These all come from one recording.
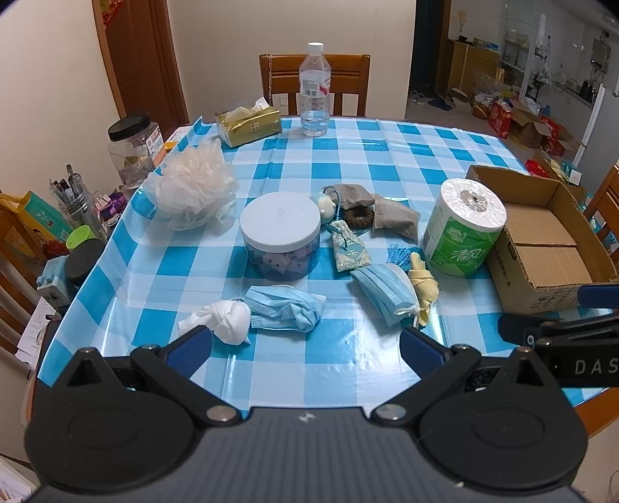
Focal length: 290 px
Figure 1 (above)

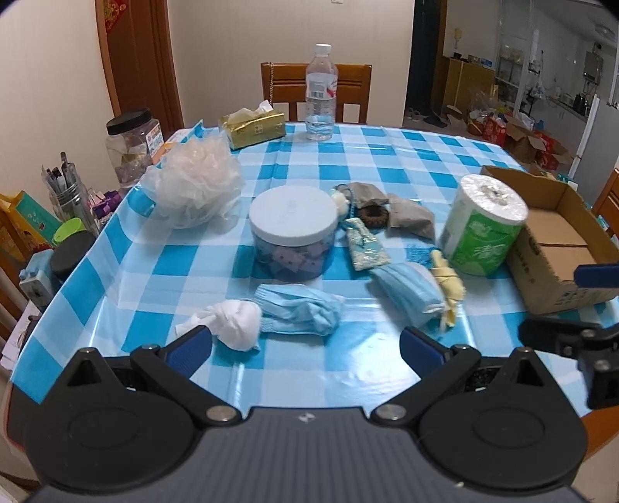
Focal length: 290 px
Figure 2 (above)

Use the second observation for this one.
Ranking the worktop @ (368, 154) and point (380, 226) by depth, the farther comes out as the worktop @ (368, 154).
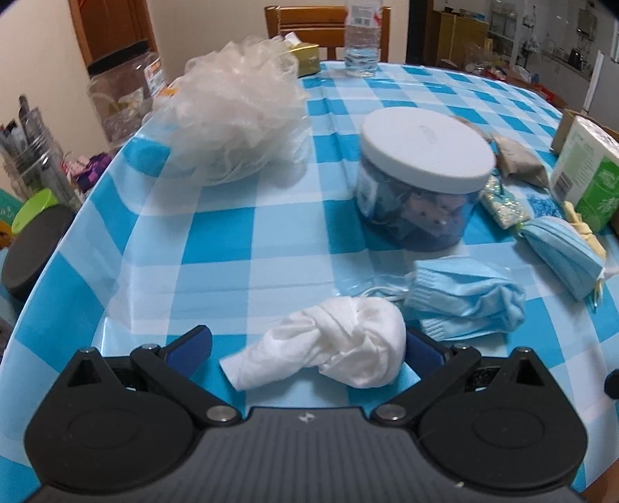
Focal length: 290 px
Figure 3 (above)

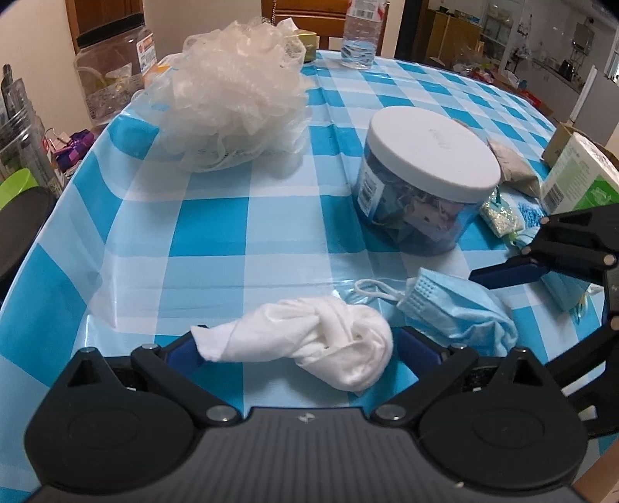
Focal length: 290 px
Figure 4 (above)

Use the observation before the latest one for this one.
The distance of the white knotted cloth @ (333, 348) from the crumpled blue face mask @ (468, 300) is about eight centimetres.
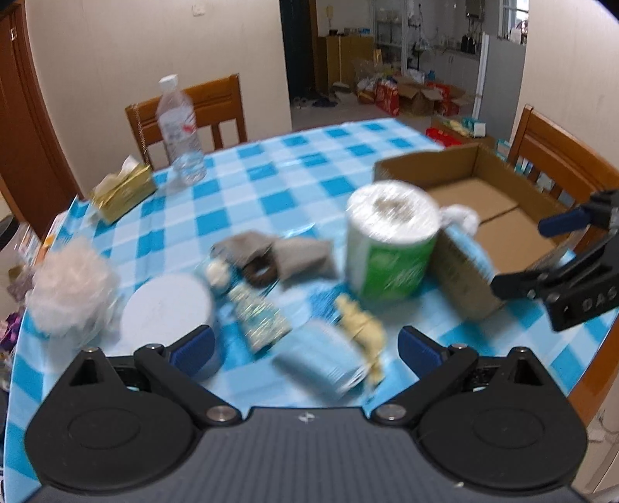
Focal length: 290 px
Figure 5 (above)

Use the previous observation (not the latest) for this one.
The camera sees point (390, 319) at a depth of seventeen centimetres.
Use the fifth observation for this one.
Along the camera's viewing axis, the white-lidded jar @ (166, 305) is twenty-five centimetres out.
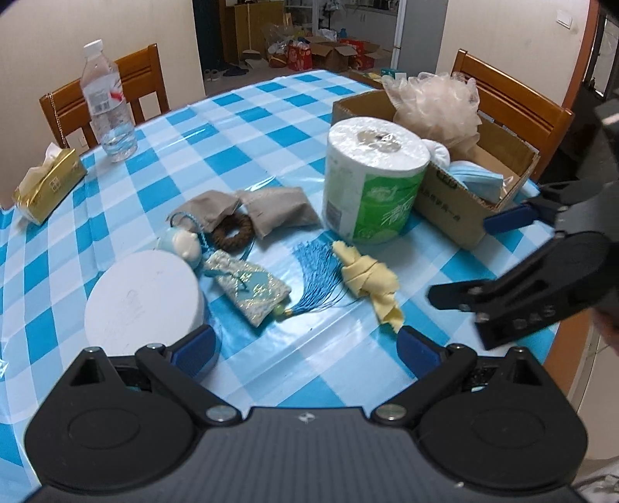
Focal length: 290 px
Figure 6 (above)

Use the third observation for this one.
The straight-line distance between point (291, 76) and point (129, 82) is twenty-three centimetres.
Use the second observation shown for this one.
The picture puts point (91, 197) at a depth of forty-one centimetres.
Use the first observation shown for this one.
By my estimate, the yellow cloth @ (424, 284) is thirty-three centimetres from the camera.
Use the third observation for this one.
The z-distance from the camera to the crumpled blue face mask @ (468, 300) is fourteen centimetres.
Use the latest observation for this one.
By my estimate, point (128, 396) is six centimetres from the camera.
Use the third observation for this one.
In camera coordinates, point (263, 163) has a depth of twenty-four centimetres.
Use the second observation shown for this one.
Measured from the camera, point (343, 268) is thirty-four centimetres away.
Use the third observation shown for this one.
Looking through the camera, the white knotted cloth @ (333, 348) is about thirteen centimetres away.
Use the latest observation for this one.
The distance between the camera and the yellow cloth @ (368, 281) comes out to twenty-five centimetres.
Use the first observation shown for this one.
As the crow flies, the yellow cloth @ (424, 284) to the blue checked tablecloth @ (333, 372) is fifteen centimetres.
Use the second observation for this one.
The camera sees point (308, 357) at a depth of twenty-six centimetres.
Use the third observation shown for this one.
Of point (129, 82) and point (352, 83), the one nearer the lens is point (129, 82).
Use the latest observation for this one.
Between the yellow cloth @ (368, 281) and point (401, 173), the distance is ten centimetres.
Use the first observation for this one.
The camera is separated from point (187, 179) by thirty-six centimetres.
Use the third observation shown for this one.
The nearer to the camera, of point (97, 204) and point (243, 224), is point (97, 204).
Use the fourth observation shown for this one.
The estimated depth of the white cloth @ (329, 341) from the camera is twelve centimetres.
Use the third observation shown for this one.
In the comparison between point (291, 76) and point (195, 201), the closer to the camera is point (291, 76).
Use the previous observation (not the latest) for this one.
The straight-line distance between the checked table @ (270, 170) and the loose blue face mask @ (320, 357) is forty centimetres.
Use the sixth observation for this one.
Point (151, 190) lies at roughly thirty-five centimetres from the camera.
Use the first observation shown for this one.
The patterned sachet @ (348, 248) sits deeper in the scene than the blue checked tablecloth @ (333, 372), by nine centimetres.
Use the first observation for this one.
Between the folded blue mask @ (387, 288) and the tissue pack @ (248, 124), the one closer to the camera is the folded blue mask.
